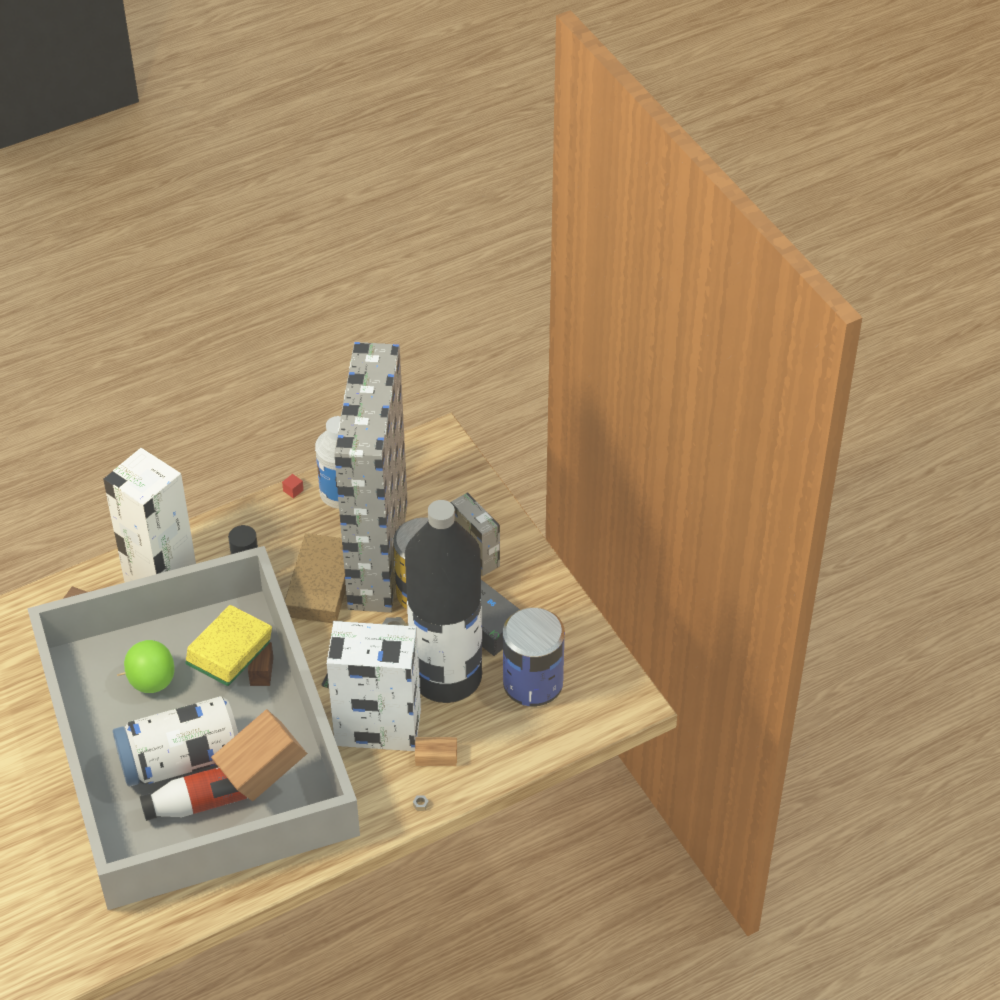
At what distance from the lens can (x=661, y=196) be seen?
2571 mm

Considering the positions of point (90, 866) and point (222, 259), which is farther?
point (222, 259)

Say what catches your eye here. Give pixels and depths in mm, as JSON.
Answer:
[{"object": "bottle", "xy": [191, 795], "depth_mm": 2575}, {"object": "block", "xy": [259, 755], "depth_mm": 2527}]

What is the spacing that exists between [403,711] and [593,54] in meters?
0.800

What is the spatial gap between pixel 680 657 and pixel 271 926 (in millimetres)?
738

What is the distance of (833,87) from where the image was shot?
14.840 feet

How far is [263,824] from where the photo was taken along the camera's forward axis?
251.2cm

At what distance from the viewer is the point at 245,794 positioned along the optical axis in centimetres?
254.4

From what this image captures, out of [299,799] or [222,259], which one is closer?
[299,799]

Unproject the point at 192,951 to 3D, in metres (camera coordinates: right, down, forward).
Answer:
(-0.348, 0.510, 2.510)

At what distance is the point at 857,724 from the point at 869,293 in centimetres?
98.3

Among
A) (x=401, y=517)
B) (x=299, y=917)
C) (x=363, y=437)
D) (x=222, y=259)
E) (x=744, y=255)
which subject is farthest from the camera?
(x=222, y=259)

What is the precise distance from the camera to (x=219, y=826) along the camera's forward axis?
259.5cm

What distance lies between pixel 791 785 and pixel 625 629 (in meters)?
0.418

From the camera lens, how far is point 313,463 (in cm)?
385.3

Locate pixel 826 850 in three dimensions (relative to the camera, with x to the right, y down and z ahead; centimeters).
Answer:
(49.1, 52.7, 333.8)

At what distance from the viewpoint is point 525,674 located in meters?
2.657

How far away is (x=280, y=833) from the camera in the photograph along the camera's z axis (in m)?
2.530
